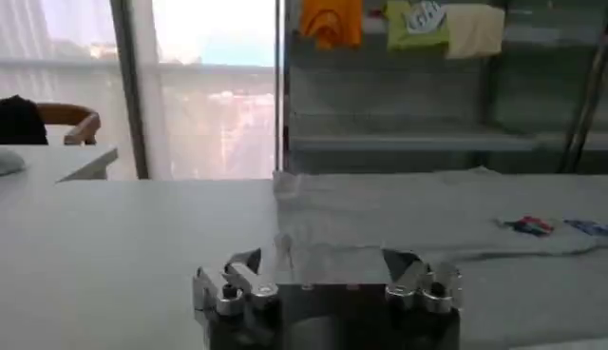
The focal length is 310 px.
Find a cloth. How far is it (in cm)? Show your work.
Location: (330, 17)
Opposite edges: (300, 24), (361, 24)
Apparent size = 361 - 300 = 61 px
True size: about 17.9 cm
Distance = focal length * true size / apparent size = 310 * 17.9 / 61 = 91.0 cm
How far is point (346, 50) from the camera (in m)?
1.30
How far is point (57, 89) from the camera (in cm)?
148.1
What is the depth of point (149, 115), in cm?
153.4
